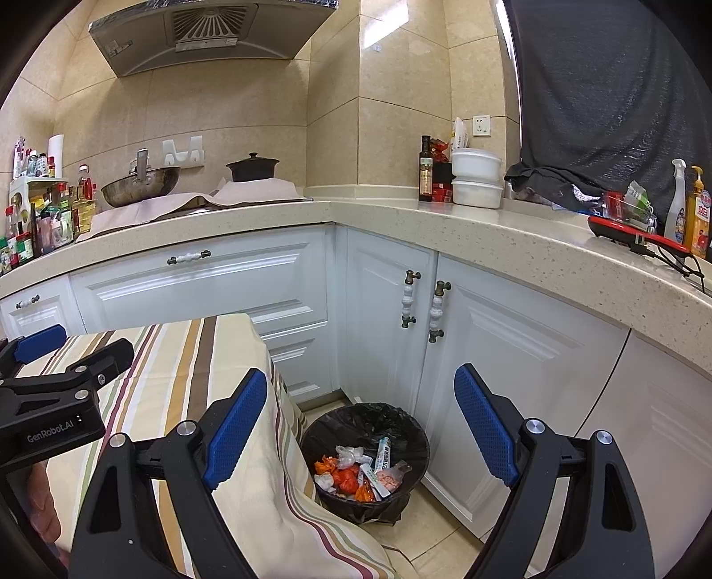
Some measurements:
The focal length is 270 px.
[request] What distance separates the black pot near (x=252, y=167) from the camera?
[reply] 81.4 centimetres
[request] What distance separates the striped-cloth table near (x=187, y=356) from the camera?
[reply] 40.4 centimetres
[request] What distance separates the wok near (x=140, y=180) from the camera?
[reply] 56.3 centimetres
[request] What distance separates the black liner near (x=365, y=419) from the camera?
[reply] 63.1 centimetres
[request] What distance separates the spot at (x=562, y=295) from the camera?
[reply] 25.2 centimetres
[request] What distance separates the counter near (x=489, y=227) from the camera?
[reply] 32.5 centimetres
